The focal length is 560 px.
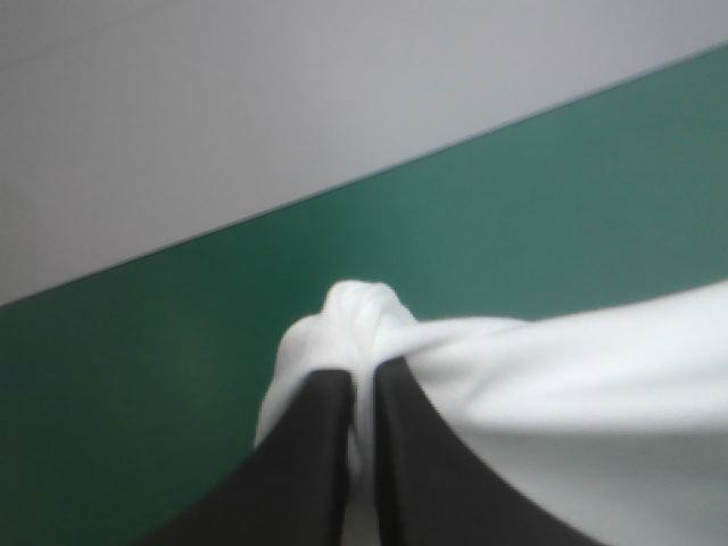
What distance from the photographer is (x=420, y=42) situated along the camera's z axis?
61.6cm

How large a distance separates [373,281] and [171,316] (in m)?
0.195

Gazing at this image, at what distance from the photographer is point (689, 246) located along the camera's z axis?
0.448 metres

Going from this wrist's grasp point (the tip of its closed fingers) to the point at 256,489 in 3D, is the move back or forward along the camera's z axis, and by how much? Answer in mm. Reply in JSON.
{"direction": "back", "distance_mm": 50}

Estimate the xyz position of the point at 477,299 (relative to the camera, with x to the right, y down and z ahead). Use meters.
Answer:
(0.098, 0.045, 0.467)

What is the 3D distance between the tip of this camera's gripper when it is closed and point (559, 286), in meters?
0.373

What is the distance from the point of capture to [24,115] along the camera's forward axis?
0.680m

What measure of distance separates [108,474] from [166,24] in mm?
478

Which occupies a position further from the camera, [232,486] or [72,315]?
[72,315]

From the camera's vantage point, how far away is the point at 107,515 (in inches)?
17.87

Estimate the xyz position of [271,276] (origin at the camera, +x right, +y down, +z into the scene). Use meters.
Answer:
(-0.082, 0.030, 0.525)

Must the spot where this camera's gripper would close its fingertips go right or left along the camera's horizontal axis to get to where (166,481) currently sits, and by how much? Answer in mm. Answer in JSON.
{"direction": "left", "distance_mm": 156}

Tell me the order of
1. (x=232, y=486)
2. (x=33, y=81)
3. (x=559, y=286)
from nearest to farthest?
1. (x=232, y=486)
2. (x=559, y=286)
3. (x=33, y=81)

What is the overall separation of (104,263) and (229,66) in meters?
0.254

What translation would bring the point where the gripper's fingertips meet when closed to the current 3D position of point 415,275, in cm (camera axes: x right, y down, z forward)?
(4.8, -0.5, 37.1)

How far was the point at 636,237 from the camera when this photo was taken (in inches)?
18.20

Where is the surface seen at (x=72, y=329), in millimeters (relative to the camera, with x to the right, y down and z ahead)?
(-278, 82, 551)

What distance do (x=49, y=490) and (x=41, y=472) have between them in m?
0.019

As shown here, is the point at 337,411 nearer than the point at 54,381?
Yes

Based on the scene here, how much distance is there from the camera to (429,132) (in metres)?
0.565

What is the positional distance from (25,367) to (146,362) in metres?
0.129

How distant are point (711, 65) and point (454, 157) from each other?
250 mm

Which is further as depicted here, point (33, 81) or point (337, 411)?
point (33, 81)

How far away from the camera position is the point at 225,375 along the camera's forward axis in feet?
1.599

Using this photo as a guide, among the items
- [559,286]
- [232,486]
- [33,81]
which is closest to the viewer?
[232,486]

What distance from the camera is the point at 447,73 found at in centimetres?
59.1

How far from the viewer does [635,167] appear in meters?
0.494
